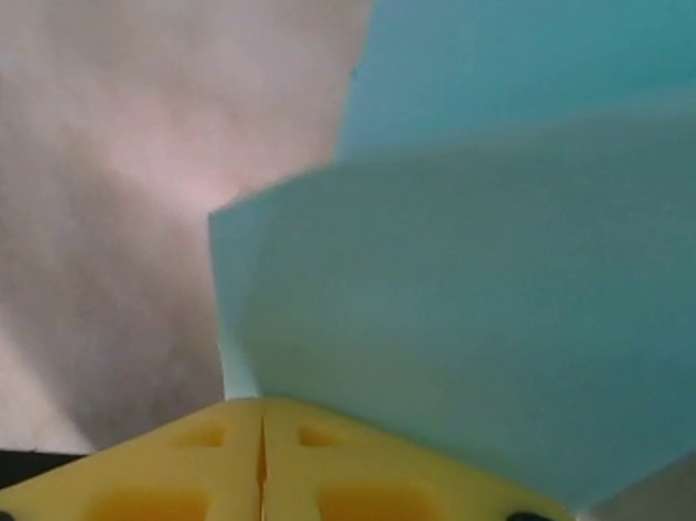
How far apart sideways are the gripper tips and the thin turquoise-blue paper at <575, 252>, and in what direction, in centimetres?

3.0 cm to the right

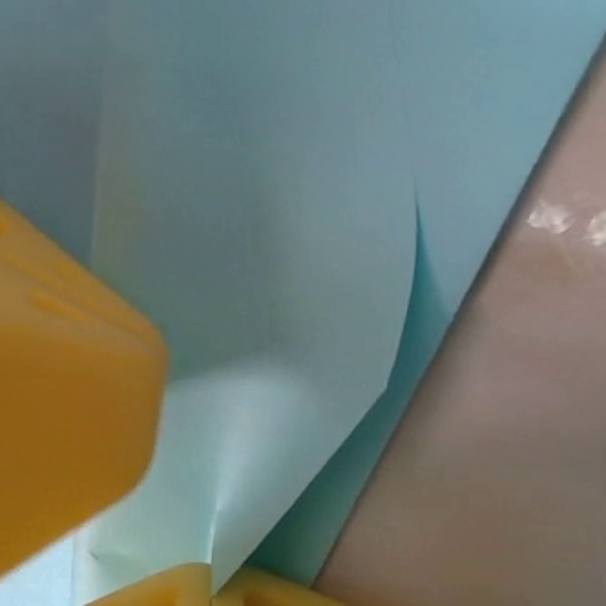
How far apart sideways are the gripper tips and the paper at <256, 216>, and in what direction, in centimetres?

0.5 cm to the right

